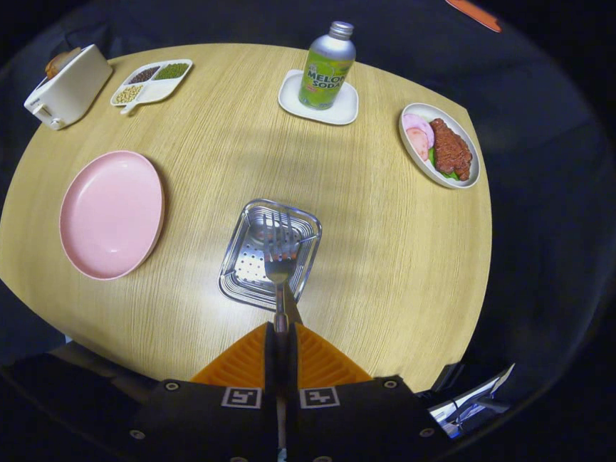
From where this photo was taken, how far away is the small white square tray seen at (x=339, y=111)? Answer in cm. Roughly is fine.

33 cm

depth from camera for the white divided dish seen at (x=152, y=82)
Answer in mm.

279 mm

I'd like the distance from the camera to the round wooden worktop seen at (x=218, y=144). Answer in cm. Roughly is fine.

30 cm

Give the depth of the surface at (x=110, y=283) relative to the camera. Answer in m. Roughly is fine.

0.24 m

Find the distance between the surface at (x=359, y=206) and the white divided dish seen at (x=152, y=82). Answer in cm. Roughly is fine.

46 cm

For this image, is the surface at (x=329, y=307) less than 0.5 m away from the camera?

yes

